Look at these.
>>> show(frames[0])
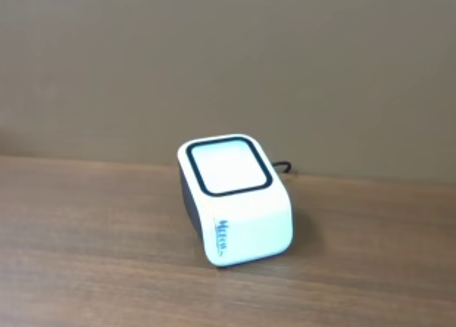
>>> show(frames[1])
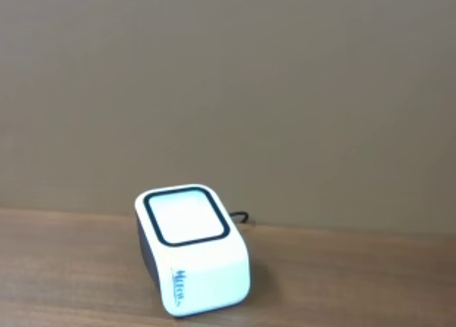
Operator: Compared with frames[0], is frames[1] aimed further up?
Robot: yes
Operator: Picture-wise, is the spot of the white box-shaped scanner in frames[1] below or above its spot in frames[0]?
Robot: below
